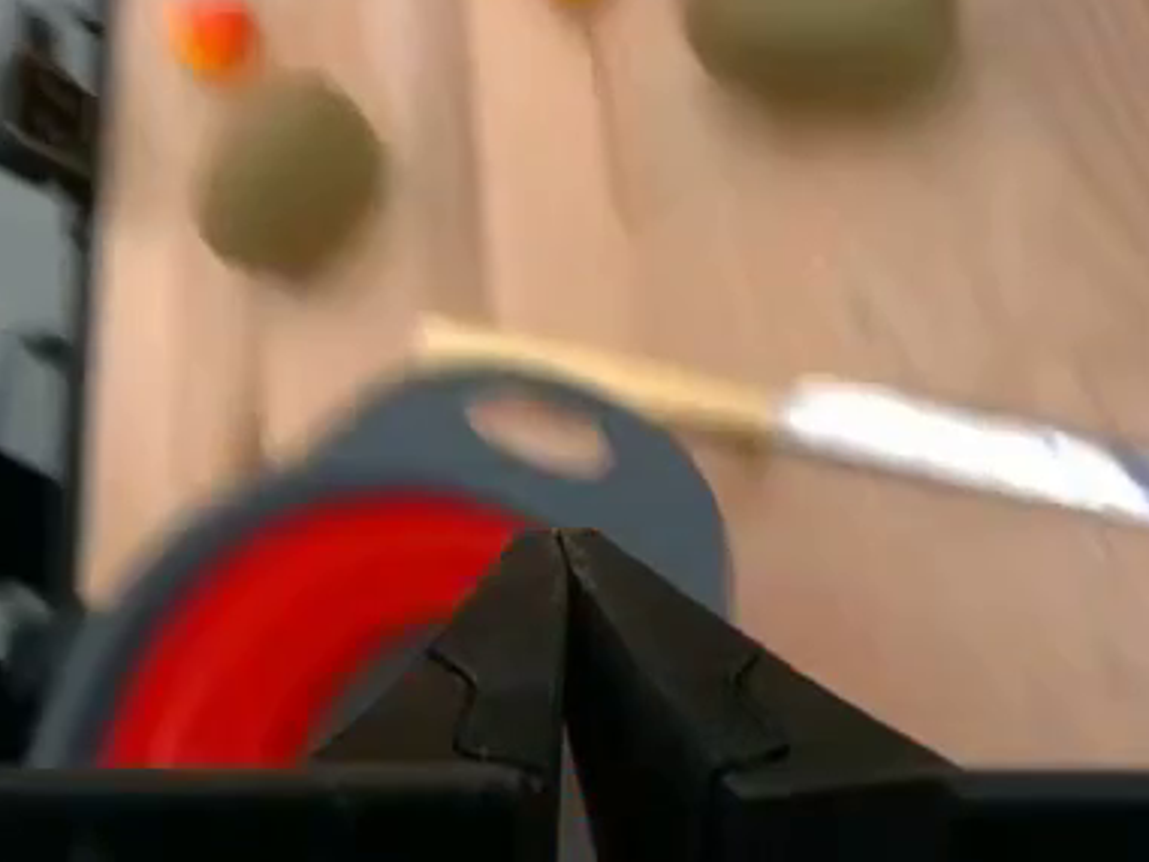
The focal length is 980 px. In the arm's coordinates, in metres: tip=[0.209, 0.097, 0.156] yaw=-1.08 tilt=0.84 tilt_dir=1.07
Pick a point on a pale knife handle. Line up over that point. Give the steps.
Pale knife handle: at (689, 399)
Where the gripper would land: (841, 645)
Error right in the image ≈ -0.031 m
Error up in the image ≈ 0.067 m
Image right, in the arm's axes = (cos(yaw), sin(yaw)) = (cos(-1.08), sin(-1.08)) = (0.471, -0.882)
Image up, in the arm's axes = (-sin(yaw), cos(yaw)) = (0.882, 0.471)
Move = error right · image right + error up · image up = -0.031 · (0.471, -0.882) + 0.067 · (0.882, 0.471) = (0.044, 0.059) m
Goal = tip + move = (0.209, 0.097) + (0.044, 0.059) = (0.253, 0.156) m
Length of the move = √(0.044² + 0.059²) = 0.074 m
Already lined up (within 0.02 m)? 0.074 ≥ 0.02, so no
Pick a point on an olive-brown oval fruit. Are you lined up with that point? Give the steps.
Olive-brown oval fruit: at (818, 7)
Where the gripper would land: (841, 645)
Error right in the image ≈ 0.020 m (measured in the arm's xy plane; from this camera angle, the point appears left of the landing spot)
Error up in the image ≈ 0.152 m
Image right, in the arm's axes = (cos(yaw), sin(yaw)) = (cos(-1.08), sin(-1.08)) = (0.471, -0.882)
Image up, in the arm's axes = (-sin(yaw), cos(yaw)) = (0.882, 0.471)
Move = error right · image right + error up · image up = 0.020 · (0.471, -0.882) + 0.152 · (0.882, 0.471) = (0.143, 0.054) m
Goal = tip + move = (0.209, 0.097) + (0.143, 0.054) = (0.352, 0.151) m
Length of the move = √(0.143² + 0.054²) = 0.153 m
Lined up (within 0.02 m)? 0.153 ≥ 0.02, so no
